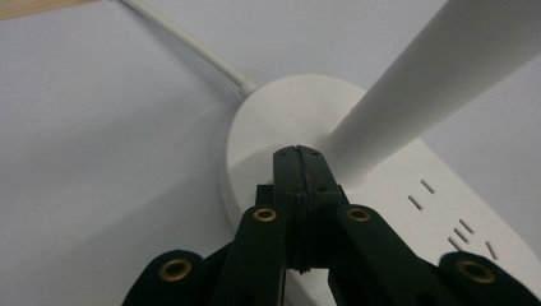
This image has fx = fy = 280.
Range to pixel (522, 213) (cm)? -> Around 18.1 cm
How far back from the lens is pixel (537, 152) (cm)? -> Around 21.2 cm
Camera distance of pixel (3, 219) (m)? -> Around 0.108 m
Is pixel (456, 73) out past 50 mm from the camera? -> Yes
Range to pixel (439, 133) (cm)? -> Around 19.3 cm
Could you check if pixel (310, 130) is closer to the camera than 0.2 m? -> Yes
